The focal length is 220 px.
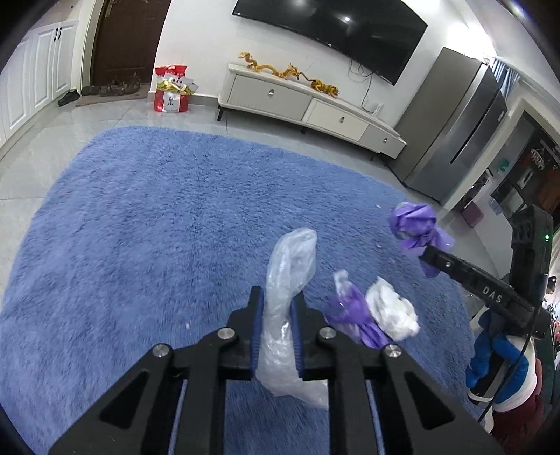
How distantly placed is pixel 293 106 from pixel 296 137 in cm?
26.4

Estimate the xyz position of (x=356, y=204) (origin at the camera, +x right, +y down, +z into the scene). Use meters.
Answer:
(0.116, -0.046, 0.297)

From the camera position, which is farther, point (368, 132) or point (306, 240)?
point (368, 132)

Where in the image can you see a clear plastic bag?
(290, 258)

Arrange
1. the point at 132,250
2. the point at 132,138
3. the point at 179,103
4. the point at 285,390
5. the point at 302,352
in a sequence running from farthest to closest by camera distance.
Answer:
the point at 179,103 → the point at 132,138 → the point at 132,250 → the point at 285,390 → the point at 302,352

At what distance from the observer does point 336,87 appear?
143.5cm

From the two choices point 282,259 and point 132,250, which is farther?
point 132,250

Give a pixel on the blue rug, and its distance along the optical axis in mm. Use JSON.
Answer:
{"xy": [157, 210], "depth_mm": 176}

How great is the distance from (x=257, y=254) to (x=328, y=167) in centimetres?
22.4

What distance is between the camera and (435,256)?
17.0 centimetres

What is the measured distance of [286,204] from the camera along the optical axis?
0.240 metres

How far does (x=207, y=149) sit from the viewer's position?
254 millimetres

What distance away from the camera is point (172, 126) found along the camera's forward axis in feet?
3.747

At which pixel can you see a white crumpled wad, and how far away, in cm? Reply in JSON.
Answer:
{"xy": [392, 311], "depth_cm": 16.9}

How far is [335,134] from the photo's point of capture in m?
1.642

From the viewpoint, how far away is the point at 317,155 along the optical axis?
151.1 centimetres

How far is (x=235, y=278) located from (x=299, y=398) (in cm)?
10.1

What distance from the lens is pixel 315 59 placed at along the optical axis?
50.61 inches

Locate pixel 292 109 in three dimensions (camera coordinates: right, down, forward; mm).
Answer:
(114, -945, 1400)

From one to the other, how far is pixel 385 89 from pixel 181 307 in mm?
2353
